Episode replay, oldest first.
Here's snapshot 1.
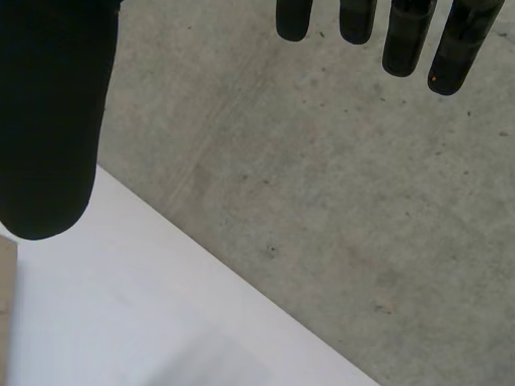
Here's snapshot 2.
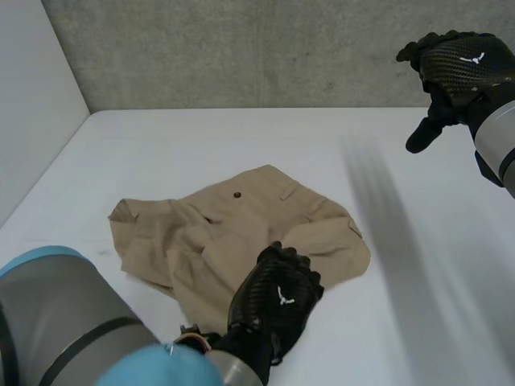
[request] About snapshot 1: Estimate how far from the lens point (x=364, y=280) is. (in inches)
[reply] Estimated at 26.2 inches.
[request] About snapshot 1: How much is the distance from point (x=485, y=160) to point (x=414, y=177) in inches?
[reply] Just about 4.2 inches.
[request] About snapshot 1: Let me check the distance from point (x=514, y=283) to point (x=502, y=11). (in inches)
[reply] About 16.2 inches, straight-line.
